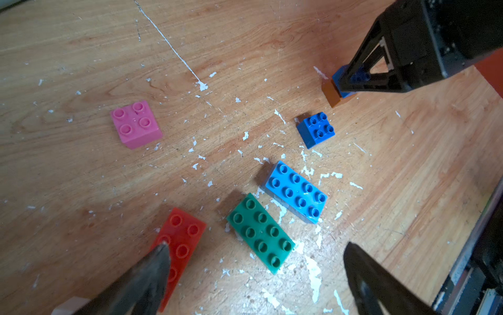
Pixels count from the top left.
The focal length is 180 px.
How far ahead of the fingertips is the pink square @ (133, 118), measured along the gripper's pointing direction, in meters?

0.098

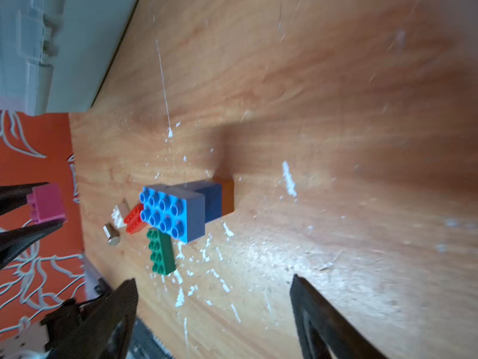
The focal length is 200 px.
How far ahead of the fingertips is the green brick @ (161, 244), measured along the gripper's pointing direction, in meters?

0.157

